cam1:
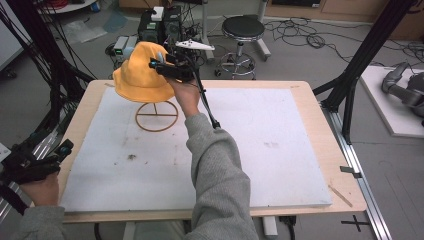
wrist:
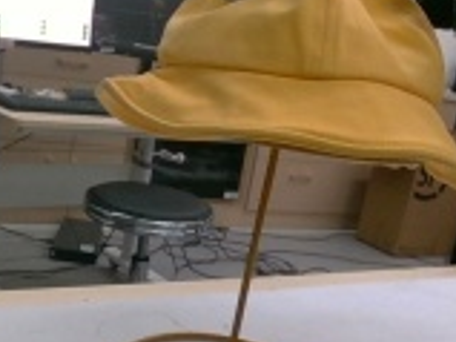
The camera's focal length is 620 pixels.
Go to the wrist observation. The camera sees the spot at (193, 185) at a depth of three hundred twenty-two centimetres.
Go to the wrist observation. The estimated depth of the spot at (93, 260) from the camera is two hundred forty-two centimetres.
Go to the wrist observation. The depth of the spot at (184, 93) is thirty-one centimetres.
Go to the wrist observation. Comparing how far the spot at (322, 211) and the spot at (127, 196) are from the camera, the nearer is the spot at (127, 196).
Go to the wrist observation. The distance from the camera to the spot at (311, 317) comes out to fifty-seven centimetres.
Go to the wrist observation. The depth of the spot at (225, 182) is three hundred thirty-one centimetres.
